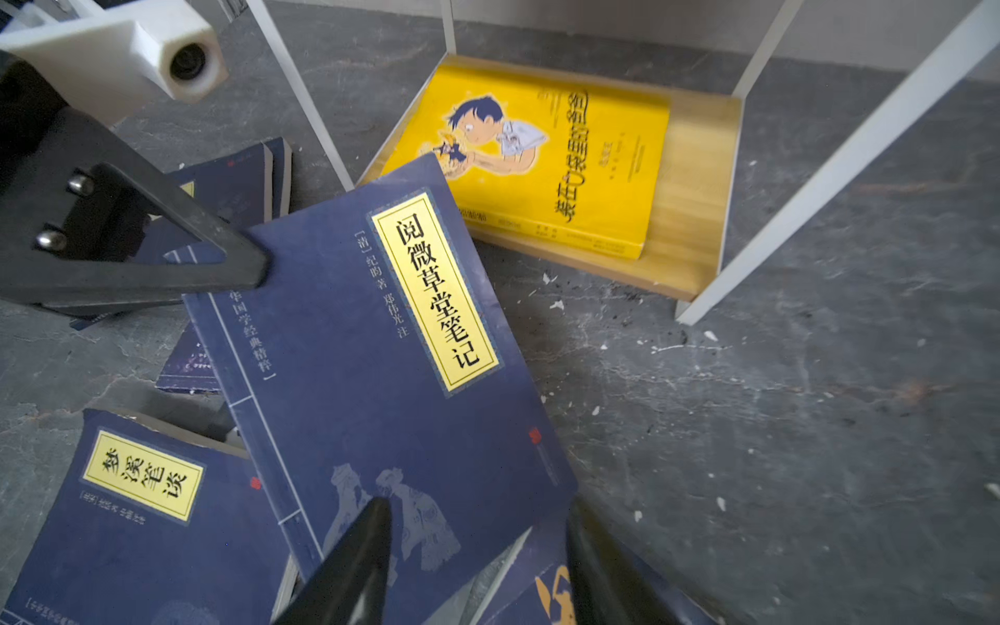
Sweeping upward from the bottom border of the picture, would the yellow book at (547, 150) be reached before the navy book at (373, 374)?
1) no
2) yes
1)
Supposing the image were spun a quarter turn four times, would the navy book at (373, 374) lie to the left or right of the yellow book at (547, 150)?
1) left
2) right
1)
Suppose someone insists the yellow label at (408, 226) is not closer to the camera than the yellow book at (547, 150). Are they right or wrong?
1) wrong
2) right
1)
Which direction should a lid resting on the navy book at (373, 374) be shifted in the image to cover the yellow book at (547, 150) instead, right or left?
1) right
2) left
1)
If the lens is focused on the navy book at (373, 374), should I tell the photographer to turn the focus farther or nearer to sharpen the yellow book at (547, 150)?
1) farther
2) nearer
1)
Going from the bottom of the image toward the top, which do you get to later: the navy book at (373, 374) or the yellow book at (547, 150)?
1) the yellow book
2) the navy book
1)
